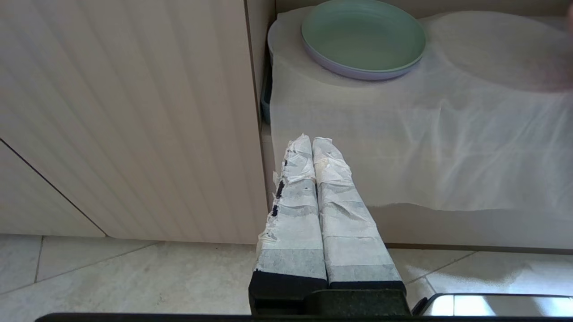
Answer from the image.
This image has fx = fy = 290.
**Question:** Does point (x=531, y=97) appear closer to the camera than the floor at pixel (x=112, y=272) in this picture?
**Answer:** Yes.

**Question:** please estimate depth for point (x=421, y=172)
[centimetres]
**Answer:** Approx. 44.7 cm.

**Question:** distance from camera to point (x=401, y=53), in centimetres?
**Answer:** Approx. 43.9 cm.

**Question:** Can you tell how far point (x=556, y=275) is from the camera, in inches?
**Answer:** Approx. 26.8 in.

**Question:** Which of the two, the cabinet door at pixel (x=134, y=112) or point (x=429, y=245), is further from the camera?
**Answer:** Point (x=429, y=245).

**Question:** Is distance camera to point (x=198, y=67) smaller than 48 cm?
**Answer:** Yes.

